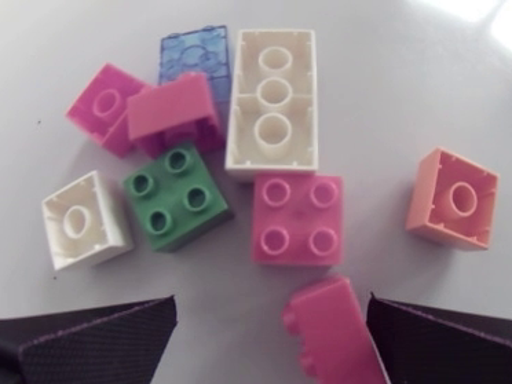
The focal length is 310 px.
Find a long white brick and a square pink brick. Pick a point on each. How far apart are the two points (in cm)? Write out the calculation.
Long white brick: at (271, 102), depth ~ 11.4 cm
Square pink brick: at (297, 218), depth ~ 10.5 cm
Offset in the image plane ~ 4.6 cm
Depth offset = 11.4 - 10.5 = 0.9 cm
Distance = sqrt(offset in the image plane**2 + depth offset**2) = sqrt(4.6**2 + 0.9**2) = 4.7 cm
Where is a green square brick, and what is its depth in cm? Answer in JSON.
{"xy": [175, 197], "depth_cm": 10.9}
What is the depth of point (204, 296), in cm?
12.3
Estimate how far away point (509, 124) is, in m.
0.127
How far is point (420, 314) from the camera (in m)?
0.076
